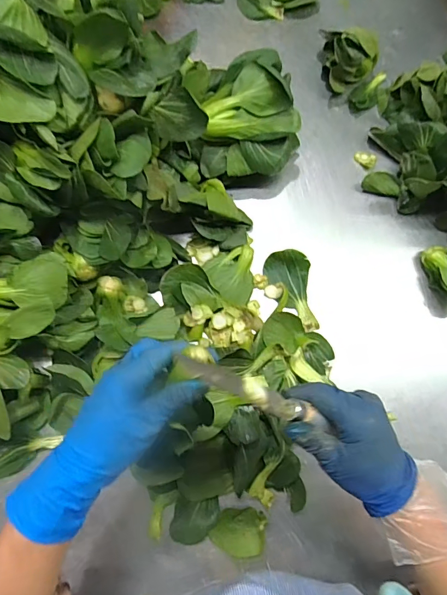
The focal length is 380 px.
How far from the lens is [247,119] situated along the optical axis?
1.531 feet

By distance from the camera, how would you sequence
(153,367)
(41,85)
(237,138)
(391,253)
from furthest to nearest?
(391,253) > (237,138) > (41,85) > (153,367)

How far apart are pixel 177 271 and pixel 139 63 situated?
0.237m

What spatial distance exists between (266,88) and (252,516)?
0.500 metres

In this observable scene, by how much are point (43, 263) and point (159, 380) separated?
0.727 feet

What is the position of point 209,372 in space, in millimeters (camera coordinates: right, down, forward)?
(-9, 47, 243)

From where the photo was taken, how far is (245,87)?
466mm

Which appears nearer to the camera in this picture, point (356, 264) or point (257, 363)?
point (257, 363)

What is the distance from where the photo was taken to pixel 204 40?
23.56 inches

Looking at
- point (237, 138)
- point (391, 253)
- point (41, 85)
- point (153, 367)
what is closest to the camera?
point (153, 367)

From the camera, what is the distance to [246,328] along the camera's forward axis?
18.67 inches

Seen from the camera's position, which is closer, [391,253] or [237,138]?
[237,138]

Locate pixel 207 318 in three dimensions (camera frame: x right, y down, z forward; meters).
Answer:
(-0.019, 0.026, 0.473)

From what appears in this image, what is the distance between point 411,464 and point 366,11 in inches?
25.95

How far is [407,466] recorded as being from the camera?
309 mm

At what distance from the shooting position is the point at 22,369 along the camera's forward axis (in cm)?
42.4

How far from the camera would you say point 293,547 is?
16.81 inches

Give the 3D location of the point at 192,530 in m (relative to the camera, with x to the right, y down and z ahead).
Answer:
(-0.034, 0.257, 0.423)

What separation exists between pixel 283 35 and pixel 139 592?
77.1cm

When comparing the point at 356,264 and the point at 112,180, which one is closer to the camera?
the point at 112,180

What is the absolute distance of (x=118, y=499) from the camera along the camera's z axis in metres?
0.438

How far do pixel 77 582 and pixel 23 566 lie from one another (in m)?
0.214

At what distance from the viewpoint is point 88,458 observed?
262 mm
